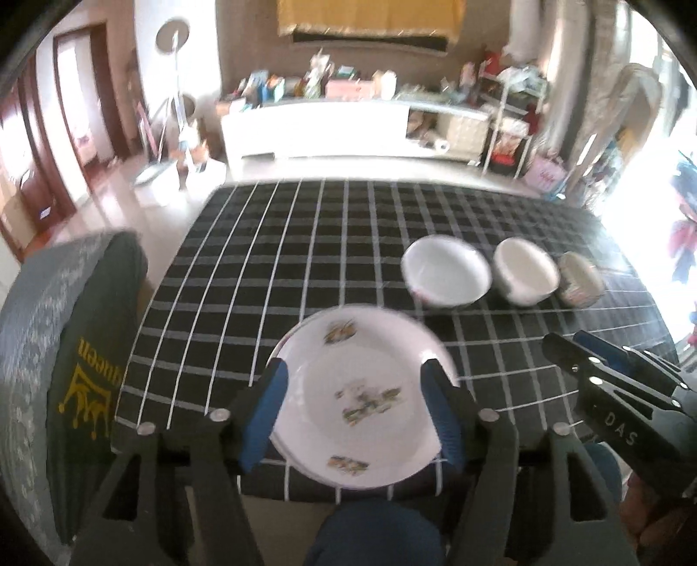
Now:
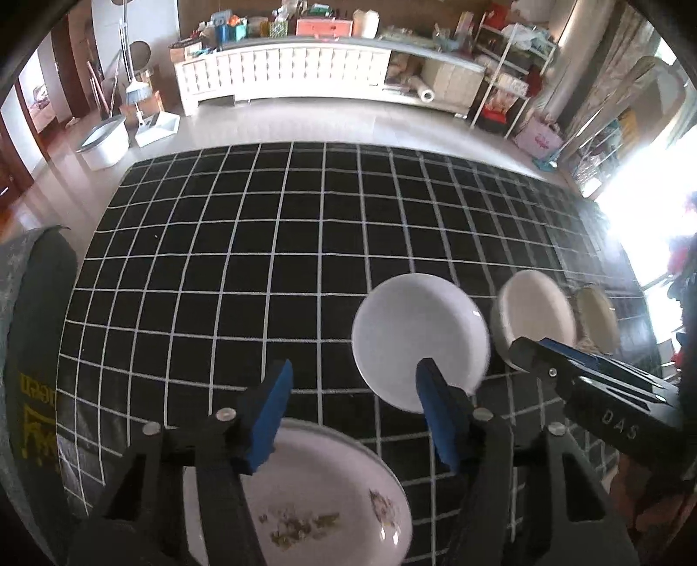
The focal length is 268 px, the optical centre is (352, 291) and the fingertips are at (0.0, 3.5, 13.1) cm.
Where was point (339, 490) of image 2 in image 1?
[398, 364]
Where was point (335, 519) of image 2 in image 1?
[397, 393]
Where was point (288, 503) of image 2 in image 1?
[360, 379]
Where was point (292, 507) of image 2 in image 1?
[364, 382]
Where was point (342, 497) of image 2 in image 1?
[402, 371]
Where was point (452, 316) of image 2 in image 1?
[463, 266]
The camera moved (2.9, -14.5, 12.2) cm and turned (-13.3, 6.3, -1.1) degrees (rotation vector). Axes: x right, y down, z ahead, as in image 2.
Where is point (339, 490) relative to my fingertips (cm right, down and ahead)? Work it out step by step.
Same point in image 1: (398, 364)
Lens distortion: too large to triangulate
Estimated depth ~ 17.4 cm
Right of the camera ~ -1.1 cm
Down from the camera ~ 16.3 cm
From the fingertips = (right, down, depth) - fingertips = (-1.1, 16.3, 17.4) - (0.0, 3.5, 13.1) = (-1.1, 12.8, 4.3) cm
If I closed now, would that point be between the fingertips? no
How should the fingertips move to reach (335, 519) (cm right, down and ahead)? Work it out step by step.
Same point in image 1: (397, 393)
Lens distortion: too large to triangulate
Estimated depth ~ 16.0 cm
Right of the camera ~ -1.4 cm
Down from the camera ~ 18.8 cm
From the fingertips = (right, down, depth) - fingertips = (-1.4, 18.8, 16.0) - (0.0, 3.5, 13.1) = (-1.4, 15.3, 2.9) cm
If I closed now, would that point be between the fingertips? no
